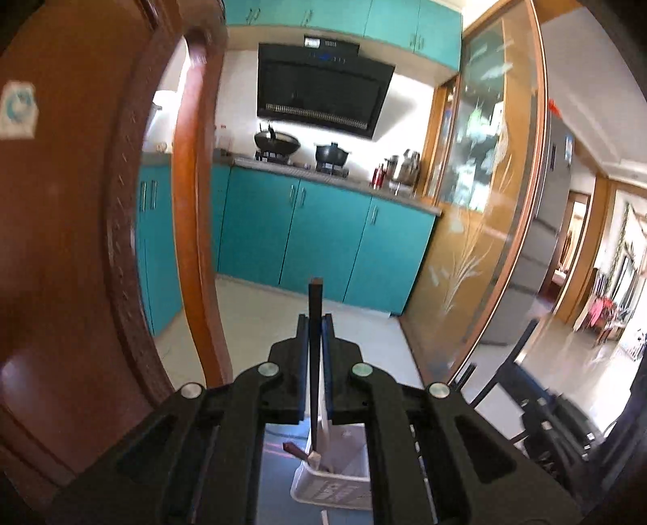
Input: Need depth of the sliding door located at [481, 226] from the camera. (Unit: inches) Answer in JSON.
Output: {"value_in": 37.1}
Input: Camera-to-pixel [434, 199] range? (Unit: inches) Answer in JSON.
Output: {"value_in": 59.2}
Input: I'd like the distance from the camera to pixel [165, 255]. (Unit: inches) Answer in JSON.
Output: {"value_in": 35.2}
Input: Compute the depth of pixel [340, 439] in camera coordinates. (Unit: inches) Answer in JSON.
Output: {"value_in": 9.2}
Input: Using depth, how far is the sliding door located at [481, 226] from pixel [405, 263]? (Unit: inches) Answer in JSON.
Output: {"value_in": 24.0}
